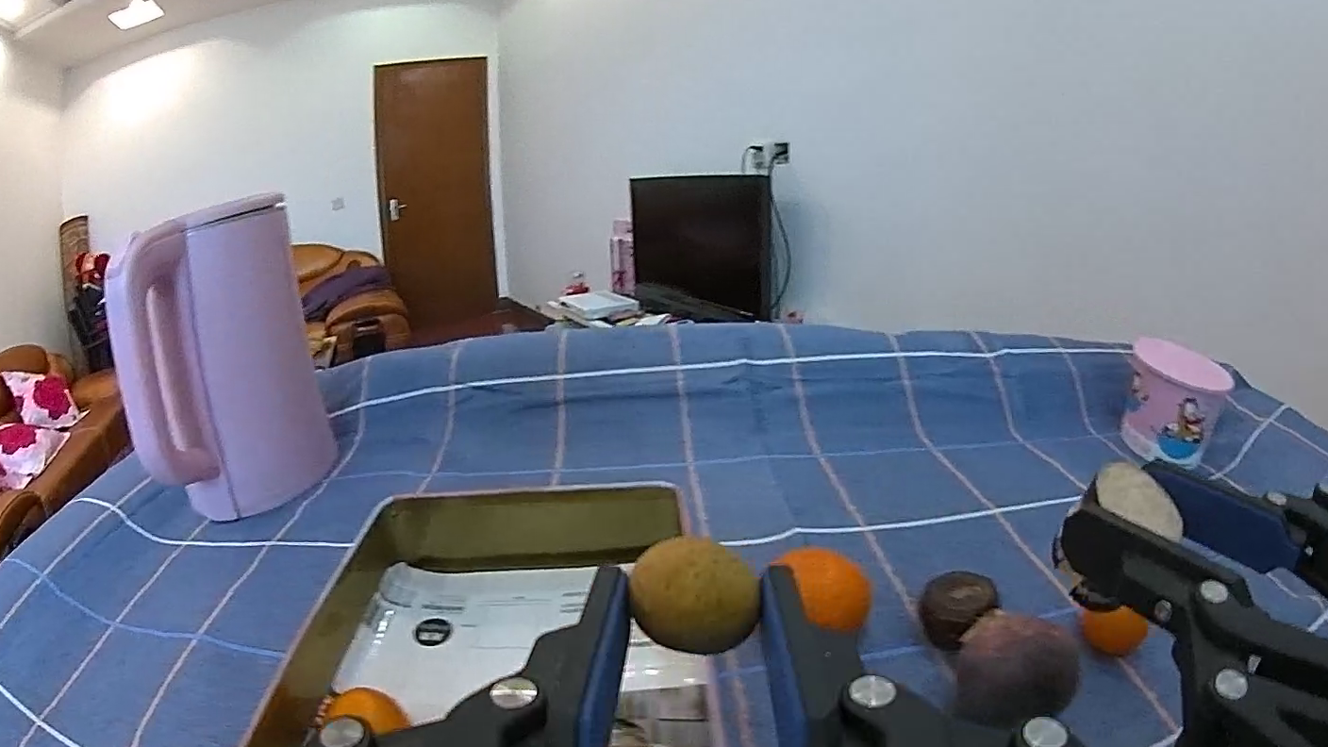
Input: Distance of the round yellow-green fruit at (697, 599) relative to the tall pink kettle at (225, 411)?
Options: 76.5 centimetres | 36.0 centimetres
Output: 36.0 centimetres
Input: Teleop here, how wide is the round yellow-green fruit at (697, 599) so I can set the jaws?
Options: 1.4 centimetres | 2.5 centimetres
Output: 2.5 centimetres
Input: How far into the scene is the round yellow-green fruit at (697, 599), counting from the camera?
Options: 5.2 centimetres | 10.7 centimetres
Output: 10.7 centimetres
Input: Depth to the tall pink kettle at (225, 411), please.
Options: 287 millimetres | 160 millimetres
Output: 287 millimetres
